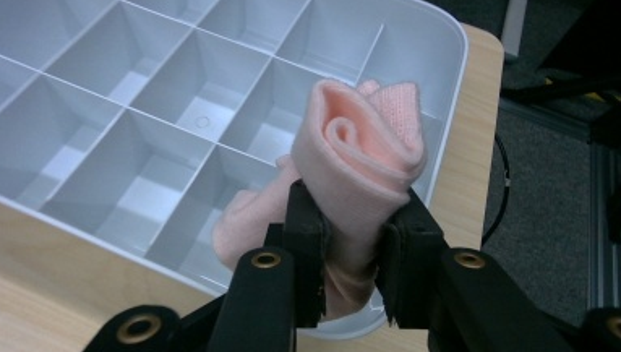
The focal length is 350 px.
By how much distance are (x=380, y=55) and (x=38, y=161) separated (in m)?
0.26

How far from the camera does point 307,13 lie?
277mm

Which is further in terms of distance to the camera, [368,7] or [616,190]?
[616,190]

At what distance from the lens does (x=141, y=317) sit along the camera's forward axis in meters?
0.06

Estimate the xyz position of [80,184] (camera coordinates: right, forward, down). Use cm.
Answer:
(-13.0, 20.0, 0.5)

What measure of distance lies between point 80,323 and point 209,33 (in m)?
0.20

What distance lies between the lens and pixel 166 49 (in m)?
0.28

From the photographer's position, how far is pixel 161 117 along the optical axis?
25.4 centimetres

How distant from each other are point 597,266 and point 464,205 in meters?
0.98

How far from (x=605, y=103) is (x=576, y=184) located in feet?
1.30

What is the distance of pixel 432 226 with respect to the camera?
0.08 m

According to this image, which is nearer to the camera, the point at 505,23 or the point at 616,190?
the point at 616,190

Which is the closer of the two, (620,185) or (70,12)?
(70,12)

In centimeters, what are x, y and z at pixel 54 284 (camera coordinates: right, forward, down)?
(-16.0, 22.0, 6.8)

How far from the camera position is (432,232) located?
2.96 inches

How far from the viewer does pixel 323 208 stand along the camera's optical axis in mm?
86

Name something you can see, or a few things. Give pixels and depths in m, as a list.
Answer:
- white divided tray [451, 38]: 0.242 m
- rolled pink cloth [364, 151]: 0.084 m

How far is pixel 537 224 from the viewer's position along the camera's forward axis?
99.0 cm
